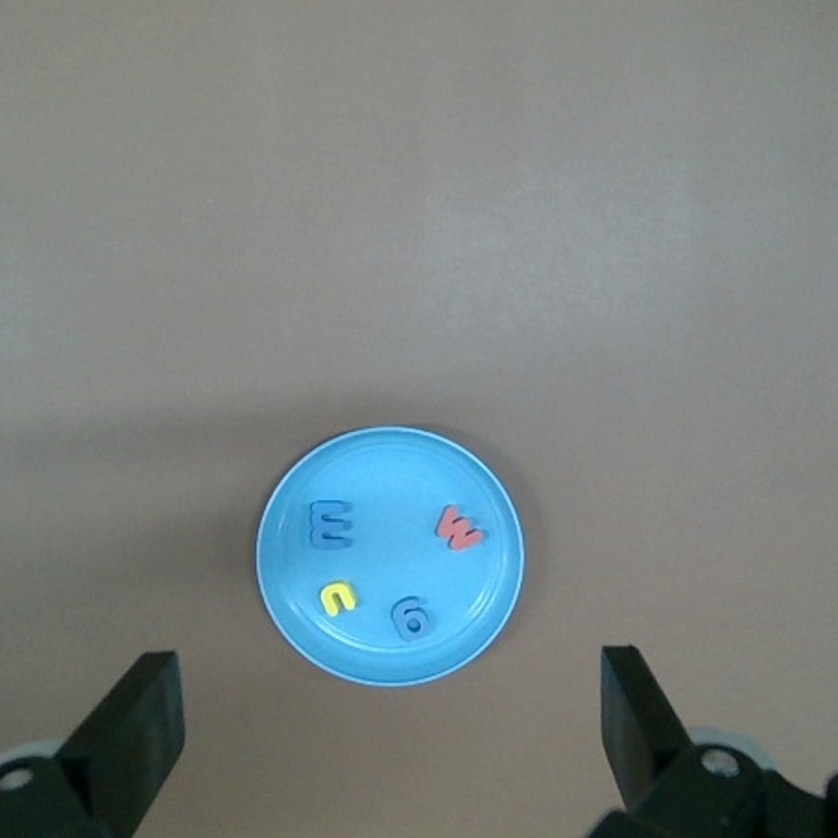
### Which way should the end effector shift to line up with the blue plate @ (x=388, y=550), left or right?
Left.

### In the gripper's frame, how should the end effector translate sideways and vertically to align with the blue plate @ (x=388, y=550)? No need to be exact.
Left by 0.02 meters and down by 0.10 meters.

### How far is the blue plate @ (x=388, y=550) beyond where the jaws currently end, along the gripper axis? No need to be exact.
About 0.37 meters.

